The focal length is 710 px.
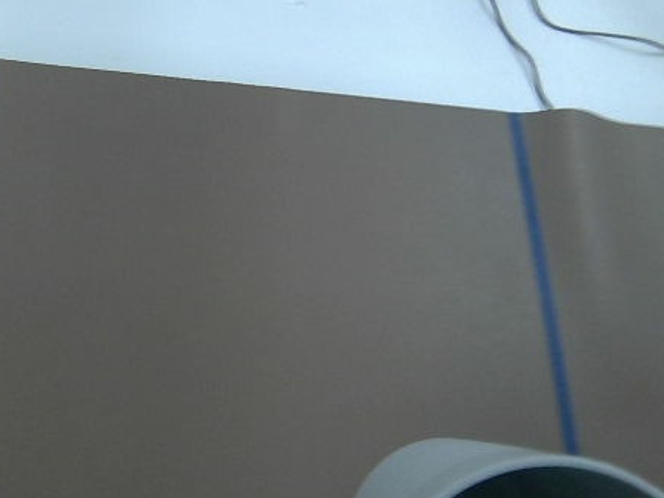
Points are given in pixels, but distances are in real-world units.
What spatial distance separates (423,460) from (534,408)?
0.966 ft

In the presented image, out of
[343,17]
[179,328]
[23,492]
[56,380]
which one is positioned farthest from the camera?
[343,17]

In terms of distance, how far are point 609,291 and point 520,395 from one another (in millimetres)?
114

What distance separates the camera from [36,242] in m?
0.438

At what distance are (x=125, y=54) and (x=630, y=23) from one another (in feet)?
1.854

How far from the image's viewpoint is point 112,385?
41.2cm

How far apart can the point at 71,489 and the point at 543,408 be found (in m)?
0.292

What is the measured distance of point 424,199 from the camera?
0.522m

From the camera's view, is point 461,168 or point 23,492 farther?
point 461,168

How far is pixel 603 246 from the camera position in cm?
54.0

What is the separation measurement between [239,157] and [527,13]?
1.483 feet

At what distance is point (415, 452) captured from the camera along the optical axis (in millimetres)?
217

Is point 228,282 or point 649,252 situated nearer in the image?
point 228,282

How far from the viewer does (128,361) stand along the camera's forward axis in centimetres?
42.0

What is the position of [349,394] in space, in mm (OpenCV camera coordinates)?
(11, 90, 444)

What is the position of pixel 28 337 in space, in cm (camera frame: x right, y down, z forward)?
(-17.7, 5.2, 41.2)

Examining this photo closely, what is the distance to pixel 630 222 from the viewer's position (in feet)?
1.827

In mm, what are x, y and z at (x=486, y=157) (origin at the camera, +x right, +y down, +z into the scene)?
(118, -70, 551)

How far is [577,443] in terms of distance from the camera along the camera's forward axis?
0.467m

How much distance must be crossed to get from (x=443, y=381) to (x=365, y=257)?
9.7 cm

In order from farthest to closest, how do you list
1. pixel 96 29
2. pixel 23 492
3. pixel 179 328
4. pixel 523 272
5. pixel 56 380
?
pixel 96 29 > pixel 523 272 > pixel 179 328 > pixel 56 380 > pixel 23 492

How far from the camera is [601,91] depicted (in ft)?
2.513

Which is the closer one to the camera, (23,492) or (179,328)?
(23,492)
